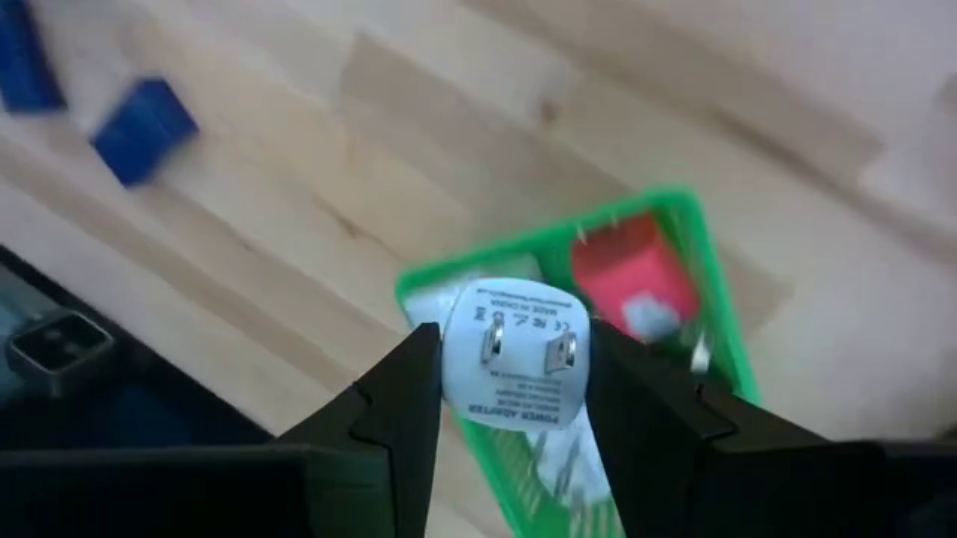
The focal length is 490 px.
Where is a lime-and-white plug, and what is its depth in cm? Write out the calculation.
Pixel: (516, 336)
Edge pixels: (510, 430), (521, 279)
Size in pixels = √((521 − 510)² + (430 − 279)²) = 151 px
Actual size ≈ 3.0 cm
Depth = focal length × actual size ÷ size in pixels = 490 × 3.0 ÷ 151 = 9.7 cm
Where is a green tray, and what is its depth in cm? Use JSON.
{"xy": [540, 517], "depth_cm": 22.4}
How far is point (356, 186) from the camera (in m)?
0.25
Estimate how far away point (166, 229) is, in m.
0.30
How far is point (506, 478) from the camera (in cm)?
21.6
